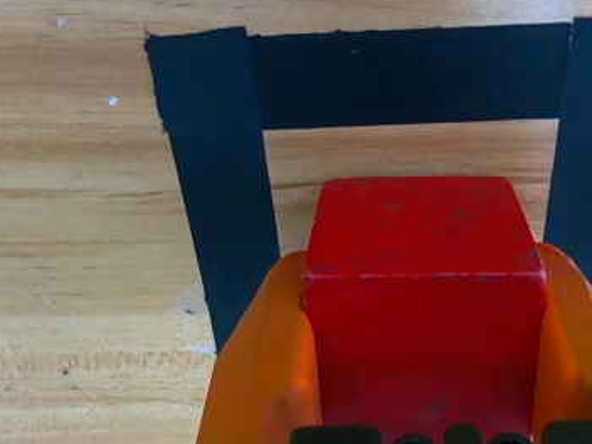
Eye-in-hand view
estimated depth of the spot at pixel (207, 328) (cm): 17.3
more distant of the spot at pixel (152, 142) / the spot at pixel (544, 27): spot at pixel (152, 142)
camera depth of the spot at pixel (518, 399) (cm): 11.6
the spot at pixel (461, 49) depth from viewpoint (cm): 12.8
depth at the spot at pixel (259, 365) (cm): 10.4
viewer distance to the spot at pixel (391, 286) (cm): 10.8
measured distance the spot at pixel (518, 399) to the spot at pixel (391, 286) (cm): 3.4
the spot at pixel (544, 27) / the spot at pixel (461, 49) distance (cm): 1.6
